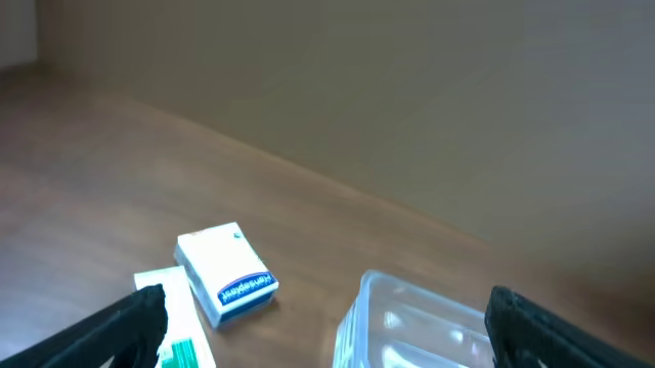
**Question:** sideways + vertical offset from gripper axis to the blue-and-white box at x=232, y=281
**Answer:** You'd move 10.5 centimetres left and 18.3 centimetres down.

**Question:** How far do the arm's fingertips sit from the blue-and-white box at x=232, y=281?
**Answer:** That's about 29.7 centimetres.

